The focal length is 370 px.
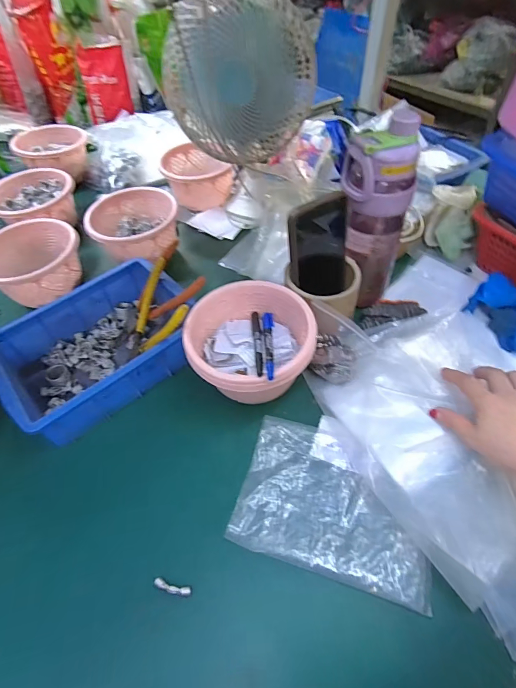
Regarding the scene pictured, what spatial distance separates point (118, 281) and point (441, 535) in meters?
0.51

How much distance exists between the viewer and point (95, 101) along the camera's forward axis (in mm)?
2069

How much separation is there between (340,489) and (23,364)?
1.464 feet

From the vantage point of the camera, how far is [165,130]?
2.735ft

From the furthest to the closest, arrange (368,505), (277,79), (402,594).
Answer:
(277,79) → (368,505) → (402,594)

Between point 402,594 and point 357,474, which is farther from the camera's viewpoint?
point 357,474

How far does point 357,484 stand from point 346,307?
22.1cm

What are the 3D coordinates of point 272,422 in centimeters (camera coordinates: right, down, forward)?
(1.7, 9.4, 45.2)

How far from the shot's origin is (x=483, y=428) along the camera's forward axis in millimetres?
379

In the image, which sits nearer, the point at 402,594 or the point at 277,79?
the point at 402,594

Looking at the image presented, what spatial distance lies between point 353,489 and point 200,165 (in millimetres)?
712

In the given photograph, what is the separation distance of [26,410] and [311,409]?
328mm

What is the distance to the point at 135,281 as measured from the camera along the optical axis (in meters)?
0.57

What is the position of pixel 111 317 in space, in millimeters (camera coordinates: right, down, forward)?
(-224, -40, 574)

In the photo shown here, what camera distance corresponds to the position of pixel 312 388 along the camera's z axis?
0.49 meters

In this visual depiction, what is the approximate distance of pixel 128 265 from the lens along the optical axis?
21.73 inches

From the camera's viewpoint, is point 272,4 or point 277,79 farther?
point 277,79

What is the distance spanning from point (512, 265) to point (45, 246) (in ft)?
2.46

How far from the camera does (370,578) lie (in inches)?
13.85

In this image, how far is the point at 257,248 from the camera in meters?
0.62

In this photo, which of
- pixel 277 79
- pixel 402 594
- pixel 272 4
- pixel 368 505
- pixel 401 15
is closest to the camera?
pixel 402 594

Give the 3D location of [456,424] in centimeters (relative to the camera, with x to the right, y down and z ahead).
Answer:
(21.4, 8.7, 40.4)

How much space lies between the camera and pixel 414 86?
1.94 metres
